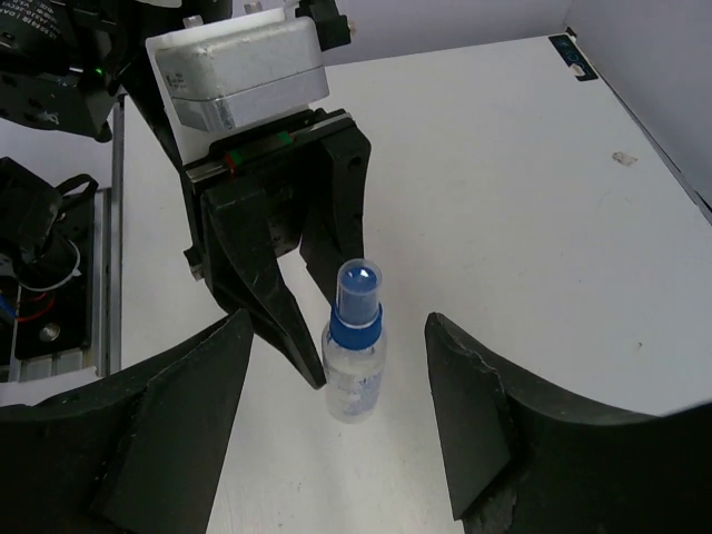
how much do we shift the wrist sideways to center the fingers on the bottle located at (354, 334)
right 5 mm
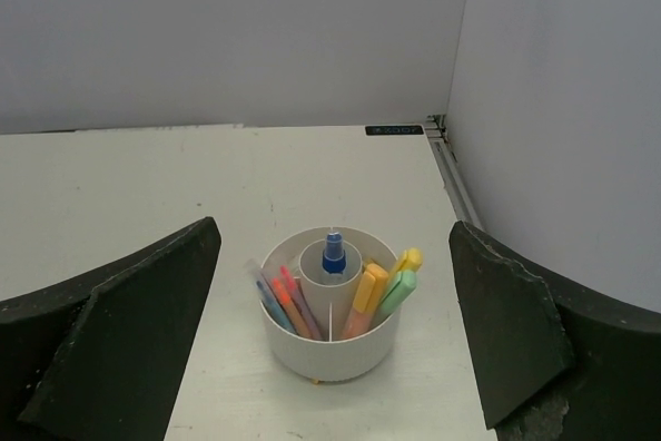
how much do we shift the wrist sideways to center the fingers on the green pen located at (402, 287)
right 51 mm
